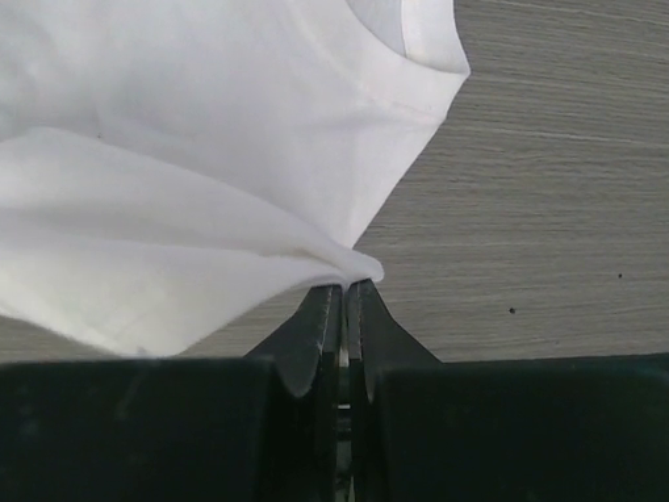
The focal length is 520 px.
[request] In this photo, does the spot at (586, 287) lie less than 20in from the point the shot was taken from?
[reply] Yes.
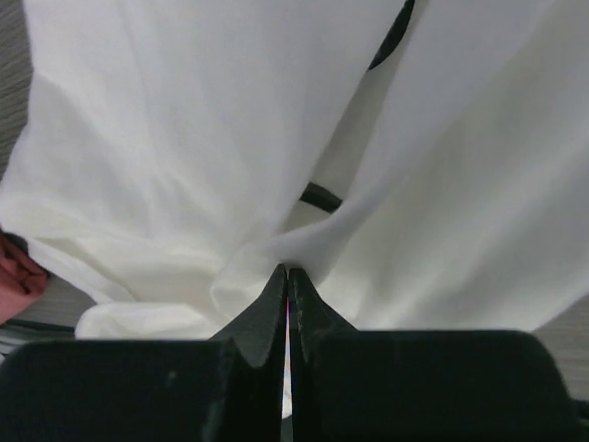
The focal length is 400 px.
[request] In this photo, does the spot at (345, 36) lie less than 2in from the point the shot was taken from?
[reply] No.
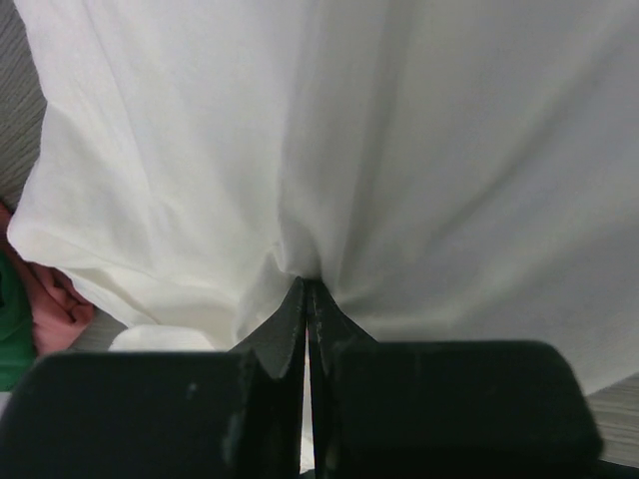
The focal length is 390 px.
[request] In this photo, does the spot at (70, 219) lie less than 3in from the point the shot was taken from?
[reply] No.
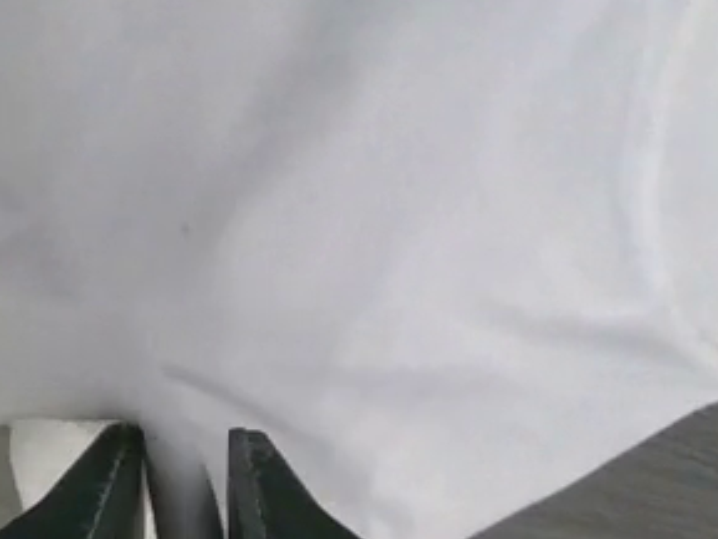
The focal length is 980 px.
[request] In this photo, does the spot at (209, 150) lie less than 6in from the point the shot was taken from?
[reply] No.
